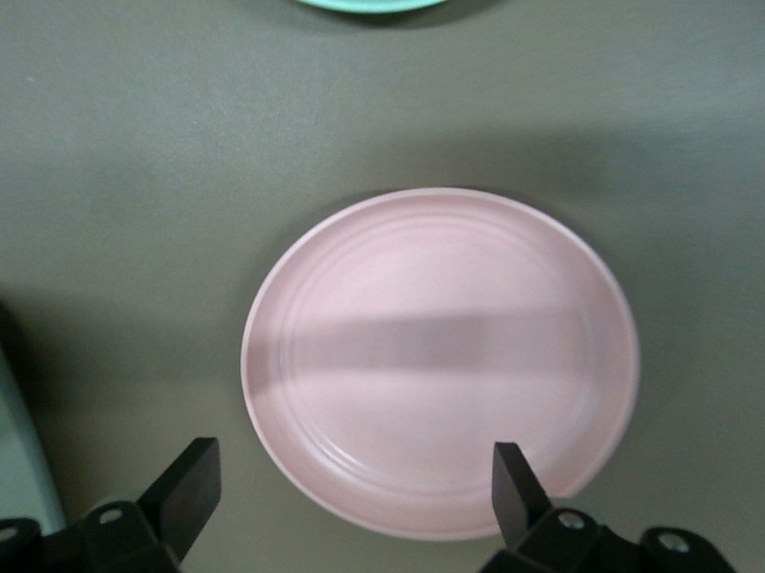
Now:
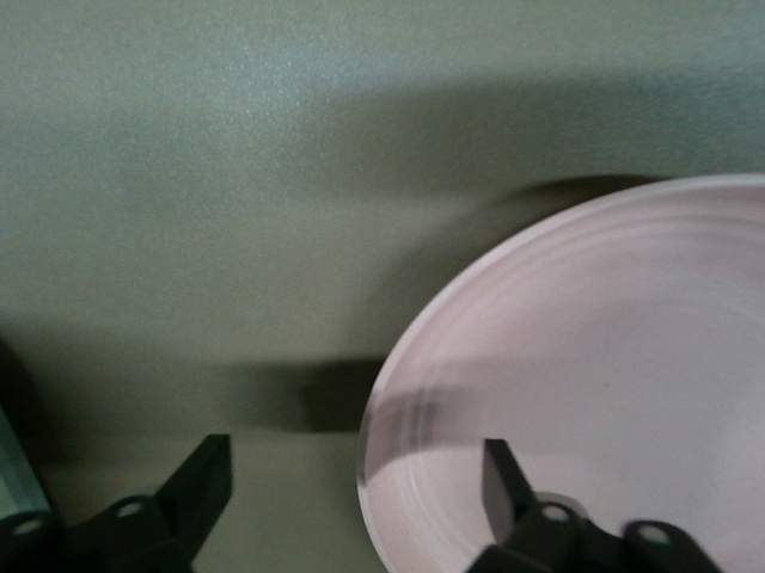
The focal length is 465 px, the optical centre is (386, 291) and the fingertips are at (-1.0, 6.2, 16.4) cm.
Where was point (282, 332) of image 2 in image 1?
[198, 294]
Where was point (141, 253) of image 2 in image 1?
[103, 241]
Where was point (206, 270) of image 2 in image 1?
[145, 252]
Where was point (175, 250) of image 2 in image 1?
[125, 239]
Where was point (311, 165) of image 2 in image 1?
[210, 184]
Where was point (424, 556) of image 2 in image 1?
[297, 448]
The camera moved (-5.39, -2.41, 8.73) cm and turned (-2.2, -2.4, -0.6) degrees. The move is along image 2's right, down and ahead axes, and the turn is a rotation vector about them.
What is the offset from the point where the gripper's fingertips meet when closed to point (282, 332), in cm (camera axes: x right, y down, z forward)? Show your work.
Match in image 1: (198, 294)
Lens distortion: small
Corrected for the turn = (198, 294) rotated by (2.2, 2.4, 0.6) degrees = (220, 274)
Disparity in x = 220 - 282 = -62 px
Pixels from centre = 220 - 386 = -166 px
Depth = (focal length * move right - pixels from centre * move ahead) / disparity = (465 * (-5.39) - (-166) * 8.73) / (-62) = (-2506.35 - (-1449.18)) / (-62) = -1057.17 / (-62) = 17.1 cm
Right of the camera = (x - centre x) * depth / focal length = (282 - 386) * 17.1 / 465 = -3.8 cm
Down from the camera = (y - centre y) * depth / focal length = (332 - 291) * 17.1 / 465 = 1.5 cm
From the fingertips = (right, down, depth) - fingertips = (-3.8, 1.5, 17.1) - (-1.0, 6.2, 16.4) = (-2.8, -4.7, 0.7) cm
Would the fingertips close on that exact spot? no
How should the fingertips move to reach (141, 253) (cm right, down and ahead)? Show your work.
Match in image 1: (103, 241)
Lens distortion: small
Corrected for the turn = (103, 241) rotated by (2.2, 2.4, 0.6) degrees = (128, 221)
Disparity in y = 221 - 253 = -32 px
Pixels from centre = 221 - 291 = -70 px
Depth = (focal length * move down - pixels from centre * move ahead) / disparity = (465 * (-2.41) - (-70) * 8.73) / (-32) = (-1120.65 - (-611.1)) / (-32) = -509.55 / (-32) = 15.9 cm
Right of the camera = (x - centre x) * depth / focal length = (141 - 386) * 15.9 / 465 = -8.4 cm
Down from the camera = (y - centre y) * depth / focal length = (253 - 291) * 15.9 / 465 = -1.3 cm
From the fingertips = (right, down, depth) - fingertips = (-8.4, -1.3, 15.9) - (-1.0, 6.2, 16.4) = (-7.4, -7.5, -0.5) cm
Would the fingertips close on that exact spot? no
